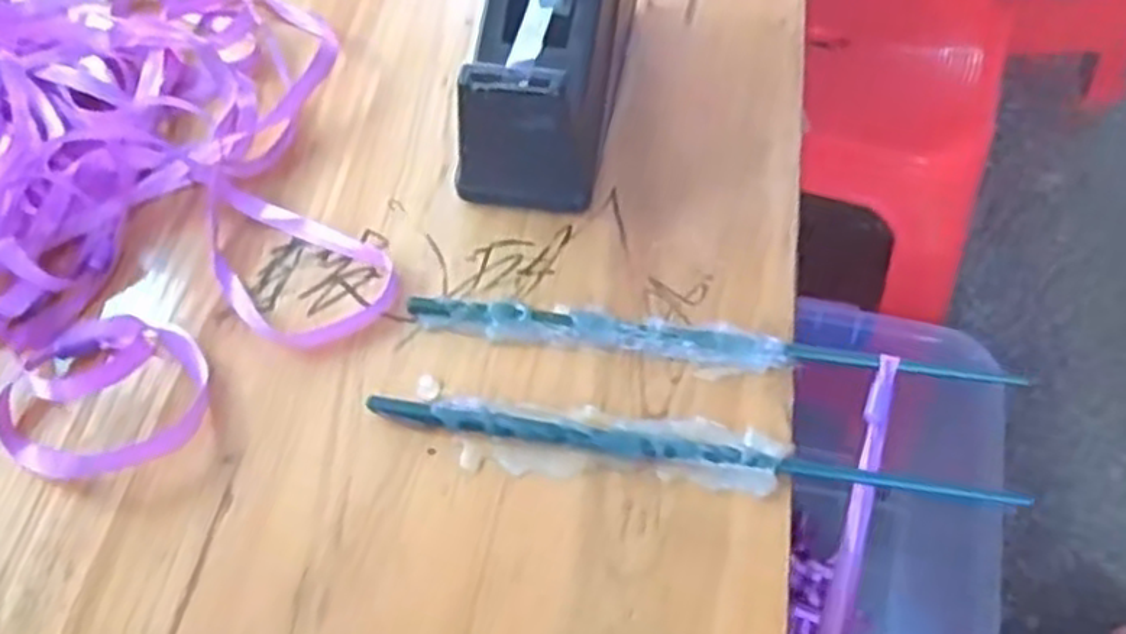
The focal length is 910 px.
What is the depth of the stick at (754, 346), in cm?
35.7
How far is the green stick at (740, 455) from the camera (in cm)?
33.2
